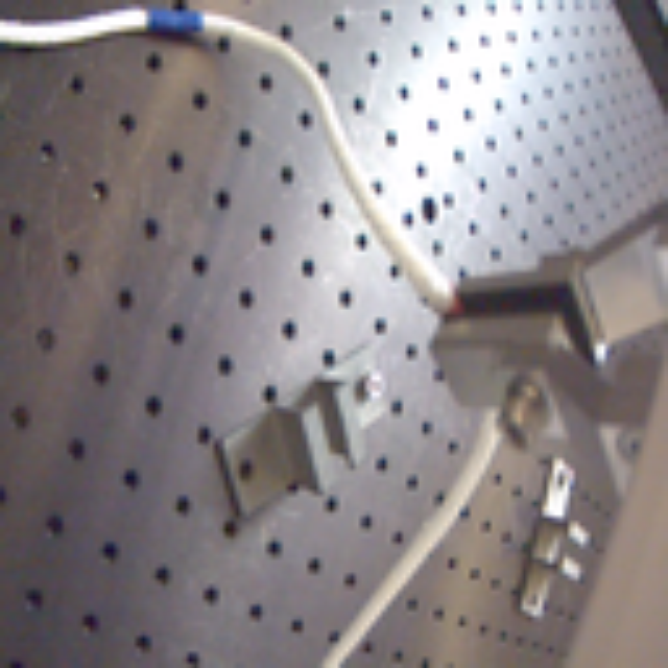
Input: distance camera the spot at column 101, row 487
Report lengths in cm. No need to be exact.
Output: about 20 cm
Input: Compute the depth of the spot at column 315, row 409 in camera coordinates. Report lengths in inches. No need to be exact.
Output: about 9 in
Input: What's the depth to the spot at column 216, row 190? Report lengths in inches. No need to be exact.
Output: about 9 in
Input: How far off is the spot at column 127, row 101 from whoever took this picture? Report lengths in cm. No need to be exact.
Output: about 21 cm
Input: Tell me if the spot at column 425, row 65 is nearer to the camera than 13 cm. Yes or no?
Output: no
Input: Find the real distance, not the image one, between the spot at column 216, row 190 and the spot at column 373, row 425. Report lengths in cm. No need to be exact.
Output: about 12 cm
